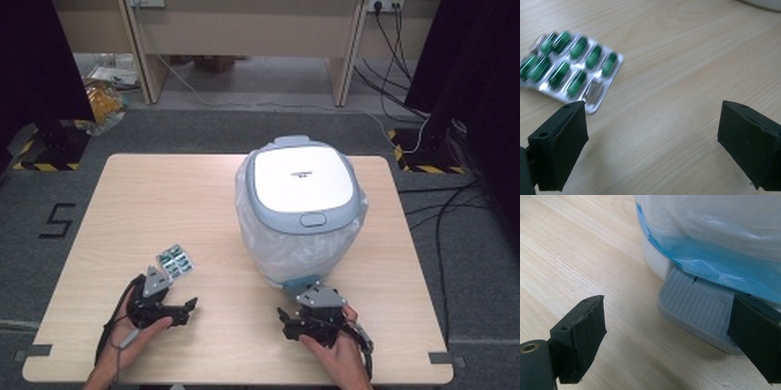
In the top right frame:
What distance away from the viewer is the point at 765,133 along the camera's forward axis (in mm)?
66

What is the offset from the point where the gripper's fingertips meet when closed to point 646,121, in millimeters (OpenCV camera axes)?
(-5, 9, 8)

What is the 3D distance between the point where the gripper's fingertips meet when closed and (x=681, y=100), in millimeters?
29

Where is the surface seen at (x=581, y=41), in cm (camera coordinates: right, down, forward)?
(-5.3, -4.3, 13.2)

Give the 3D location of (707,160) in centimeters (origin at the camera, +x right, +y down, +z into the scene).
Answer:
(3.5, 3.9, 11.1)

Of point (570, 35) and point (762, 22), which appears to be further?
point (762, 22)

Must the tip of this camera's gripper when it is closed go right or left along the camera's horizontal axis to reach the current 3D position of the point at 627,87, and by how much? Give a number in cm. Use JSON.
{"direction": "left", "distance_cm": 2.0}

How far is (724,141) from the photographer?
0.296ft

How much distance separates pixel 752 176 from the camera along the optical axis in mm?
74

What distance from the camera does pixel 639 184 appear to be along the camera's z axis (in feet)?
0.335

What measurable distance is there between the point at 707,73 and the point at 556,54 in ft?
0.391

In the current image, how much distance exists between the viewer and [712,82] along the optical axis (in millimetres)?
142

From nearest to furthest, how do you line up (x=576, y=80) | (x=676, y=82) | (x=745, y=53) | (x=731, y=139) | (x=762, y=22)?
(x=731, y=139), (x=576, y=80), (x=676, y=82), (x=745, y=53), (x=762, y=22)

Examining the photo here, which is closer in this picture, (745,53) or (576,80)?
(576,80)

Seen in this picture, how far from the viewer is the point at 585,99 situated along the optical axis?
0.121 metres

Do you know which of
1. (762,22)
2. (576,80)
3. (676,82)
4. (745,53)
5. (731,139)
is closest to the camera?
(731,139)

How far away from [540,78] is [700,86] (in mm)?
117

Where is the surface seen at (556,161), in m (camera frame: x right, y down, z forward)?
(-0.034, 0.023, 0.062)

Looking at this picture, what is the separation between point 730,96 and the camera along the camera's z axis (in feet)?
0.449

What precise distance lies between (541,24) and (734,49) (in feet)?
0.608

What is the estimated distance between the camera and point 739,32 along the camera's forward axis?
175mm

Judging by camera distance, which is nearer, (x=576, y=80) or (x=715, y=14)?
(x=576, y=80)

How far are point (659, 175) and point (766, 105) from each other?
0.093m

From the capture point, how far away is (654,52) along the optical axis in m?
0.156

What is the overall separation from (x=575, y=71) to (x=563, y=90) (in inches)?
0.66

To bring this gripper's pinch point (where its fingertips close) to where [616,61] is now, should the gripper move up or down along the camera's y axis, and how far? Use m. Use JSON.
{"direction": "up", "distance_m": 0.037}

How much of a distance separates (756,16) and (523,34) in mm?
233
